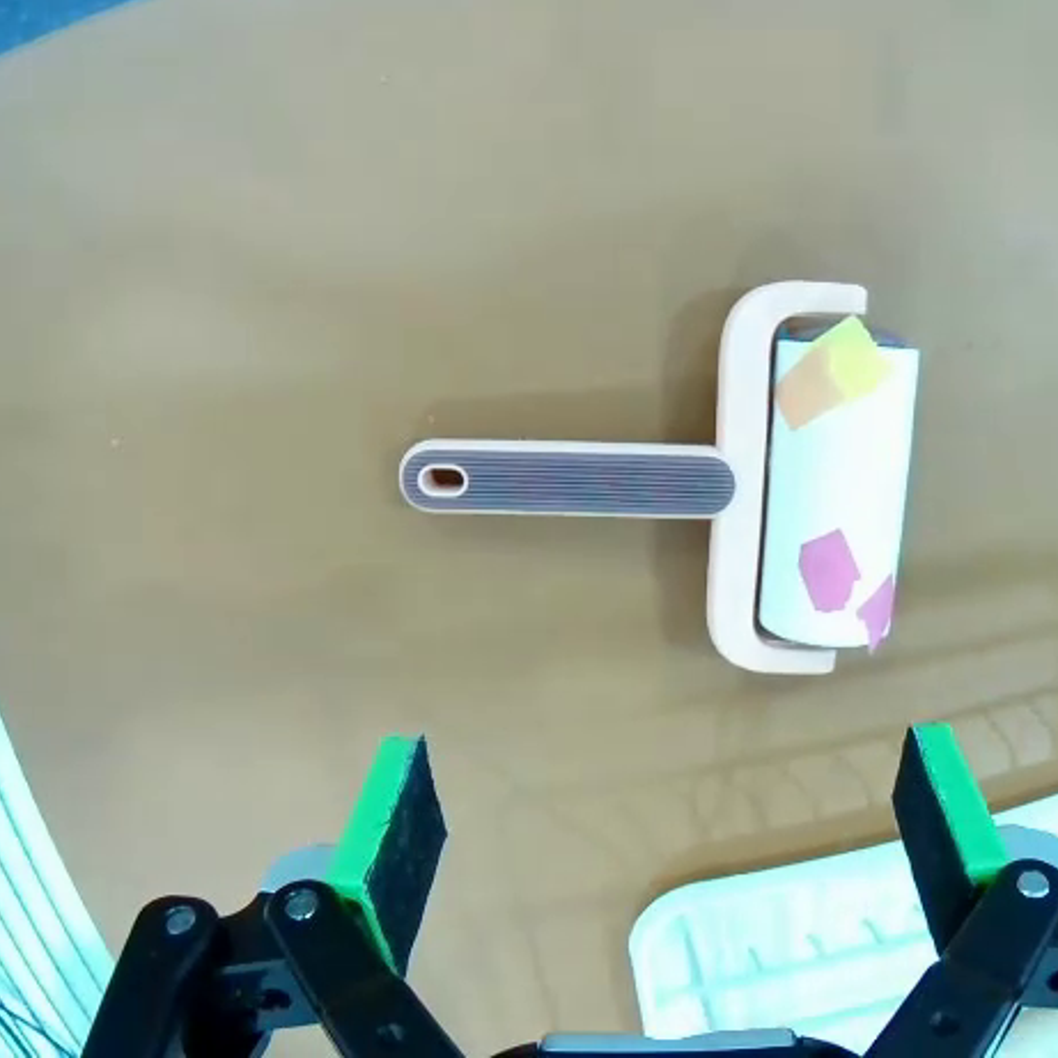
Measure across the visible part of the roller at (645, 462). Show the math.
Actual span ≈ 15.4 cm
Edge pixels: (425, 440), (905, 488)
Apparent span = √((905 - 425)² + (488 - 440)²) = 482 px
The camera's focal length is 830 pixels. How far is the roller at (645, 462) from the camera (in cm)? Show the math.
Distance from the camera = focal length × actual span / apparent span = 830 × 15.4 / 482 = 26.5 cm
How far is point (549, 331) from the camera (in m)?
0.278
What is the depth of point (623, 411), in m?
0.288
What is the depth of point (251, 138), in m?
0.245
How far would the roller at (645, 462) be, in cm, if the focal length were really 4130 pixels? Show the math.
Distance from the camera = focal length × actual span / apparent span = 4130 × 15.4 / 482 = 132.0 cm
